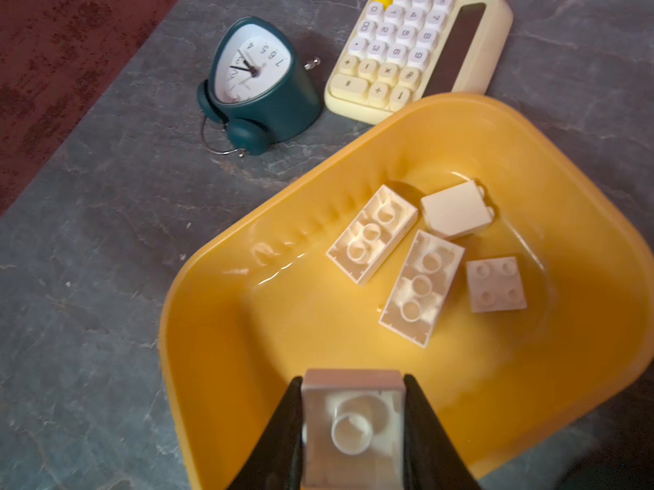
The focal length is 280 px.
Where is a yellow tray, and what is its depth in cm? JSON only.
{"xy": [266, 313], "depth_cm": 22.0}
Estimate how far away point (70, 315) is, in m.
0.269
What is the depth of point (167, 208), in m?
0.275
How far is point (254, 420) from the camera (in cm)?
18.8
